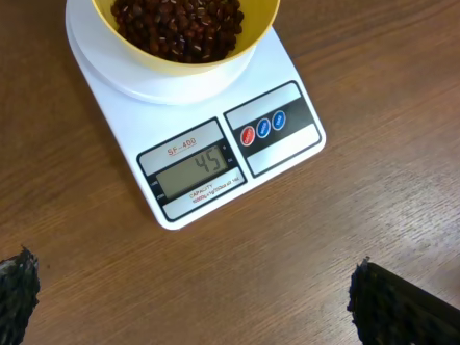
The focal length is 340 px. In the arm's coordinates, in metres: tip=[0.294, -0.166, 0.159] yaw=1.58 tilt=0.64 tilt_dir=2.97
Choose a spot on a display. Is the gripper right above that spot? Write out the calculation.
Display: at (198, 168)
Going straight down, the gripper lands at: (168, 239)
Error right in the picture ≈ 0.019 m
Error up in the picture ≈ 0.053 m
Picture right, in the arm's axes = (cos(yaw), sin(yaw)) = (cos(1.58), sin(1.58)) = (-0.009, 1.000)
Picture up, in the arm's axes = (-sin(yaw), cos(yaw)) = (-1.000, -0.009)
Move = error right × picture right + error up × picture up = 0.019 × (-0.009, 1.000) + 0.053 × (-1.000, -0.009) = (-0.053, 0.019) m
Target = tip + move = (0.294, -0.166) + (-0.053, 0.019) = (0.241, -0.147) m
Distance to move = √((-0.053)² + 0.019²) = 0.056 m
Lined up (within 0.02 m)? 0.056 ≥ 0.02, so no
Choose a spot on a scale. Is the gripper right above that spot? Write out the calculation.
Scale: at (283, 127)
Going straight down, the gripper lands at: (168, 239)
Error right in the picture ≈ 0.088 m
Error up in the picture ≈ 0.089 m
Picture right, in the arm's axes = (cos(yaw), sin(yaw)) = (cos(1.58), sin(1.58)) = (-0.009, 1.000)
Picture up, in the arm's axes = (-sin(yaw), cos(yaw)) = (-1.000, -0.009)
Move = error right × picture right + error up × picture up = 0.088 × (-0.009, 1.000) + 0.089 × (-1.000, -0.009) = (-0.090, 0.087) m
Target = tip + move = (0.294, -0.166) + (-0.090, 0.087) = (0.204, -0.079) m
Distance to move = √((-0.090)² + 0.087²) = 0.125 m
Lined up (within 0.02 m)? 0.125 ≥ 0.02, so no
